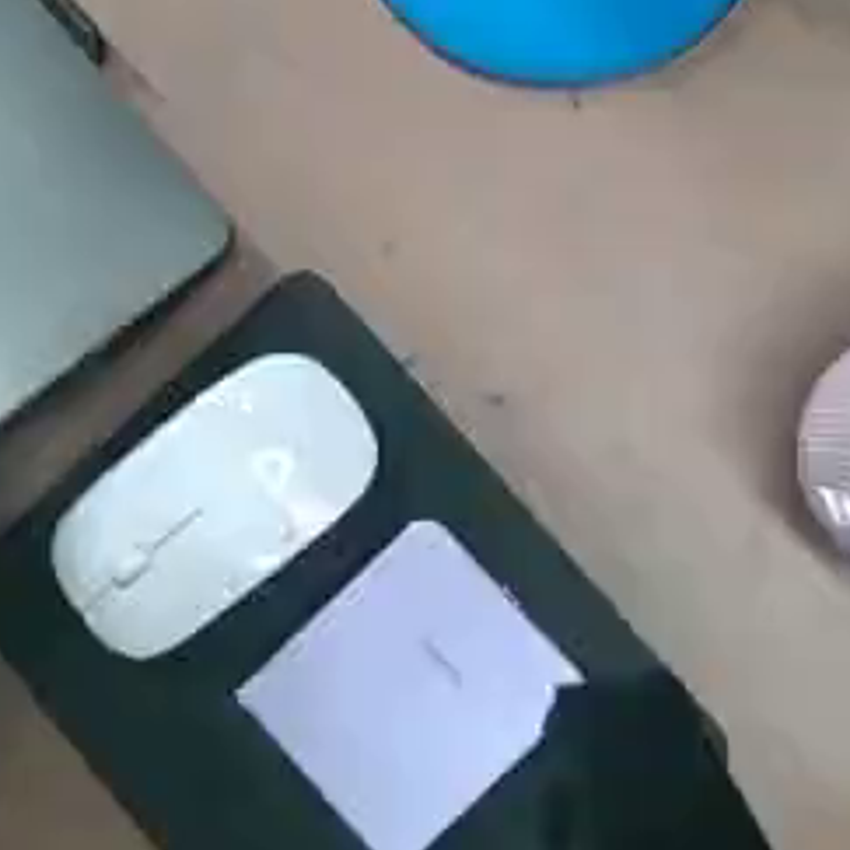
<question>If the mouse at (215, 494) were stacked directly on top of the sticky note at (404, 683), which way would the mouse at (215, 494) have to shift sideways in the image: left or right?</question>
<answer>right</answer>
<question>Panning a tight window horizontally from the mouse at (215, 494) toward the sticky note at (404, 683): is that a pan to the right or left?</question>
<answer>right</answer>
